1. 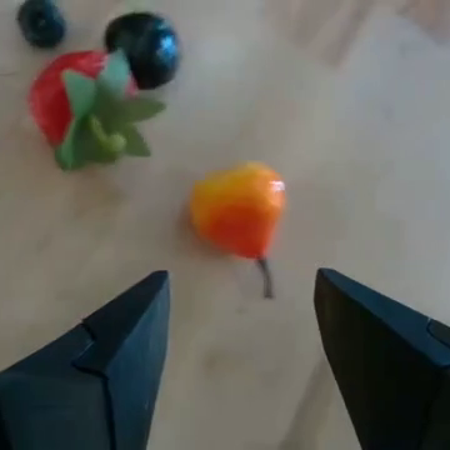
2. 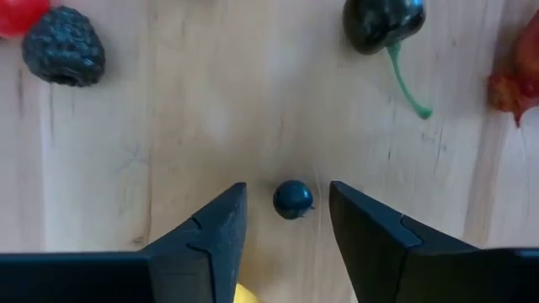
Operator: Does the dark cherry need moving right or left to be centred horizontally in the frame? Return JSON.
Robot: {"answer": "left"}
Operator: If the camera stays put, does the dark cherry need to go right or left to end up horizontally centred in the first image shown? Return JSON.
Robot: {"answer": "right"}
